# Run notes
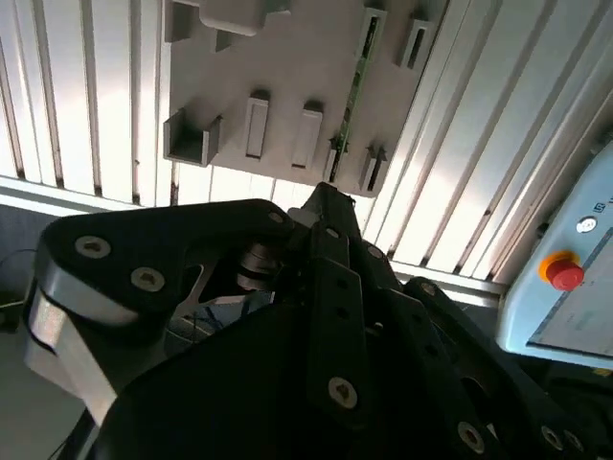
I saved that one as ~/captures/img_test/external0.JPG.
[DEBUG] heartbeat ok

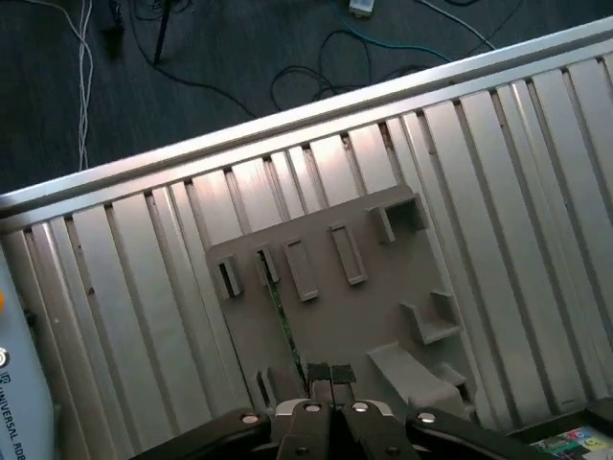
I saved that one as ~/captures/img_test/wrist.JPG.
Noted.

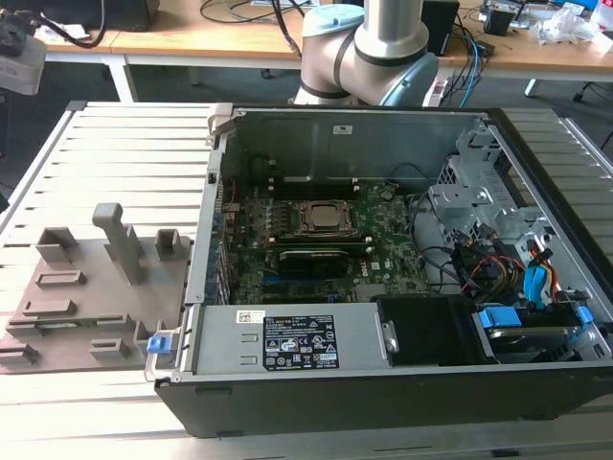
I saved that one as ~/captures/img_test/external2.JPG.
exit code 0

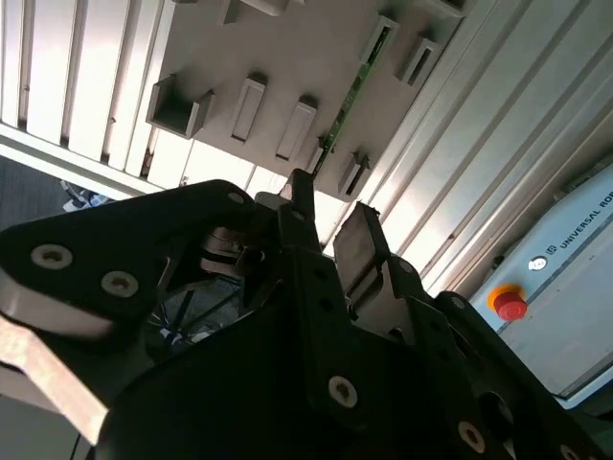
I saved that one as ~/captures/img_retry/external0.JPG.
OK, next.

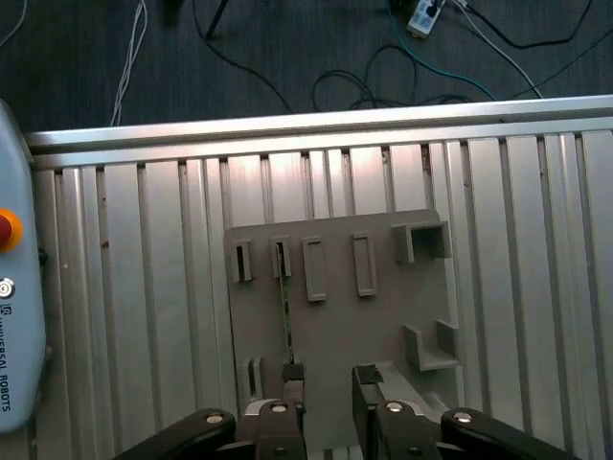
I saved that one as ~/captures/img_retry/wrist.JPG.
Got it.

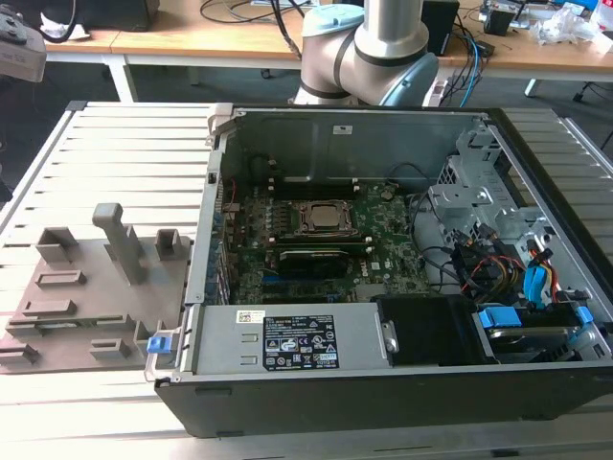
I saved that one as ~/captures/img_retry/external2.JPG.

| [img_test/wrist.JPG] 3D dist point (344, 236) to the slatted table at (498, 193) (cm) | 16 |
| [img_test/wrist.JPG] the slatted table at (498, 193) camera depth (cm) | 38 |
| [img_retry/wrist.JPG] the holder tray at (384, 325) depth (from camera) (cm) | 36 |
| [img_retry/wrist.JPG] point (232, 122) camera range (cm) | 37 |
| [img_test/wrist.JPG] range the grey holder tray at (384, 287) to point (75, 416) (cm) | 32 |
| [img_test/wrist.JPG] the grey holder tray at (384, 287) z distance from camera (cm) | 36 |
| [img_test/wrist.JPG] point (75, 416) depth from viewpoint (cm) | 35 |
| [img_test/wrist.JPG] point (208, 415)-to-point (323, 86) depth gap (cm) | 88 |
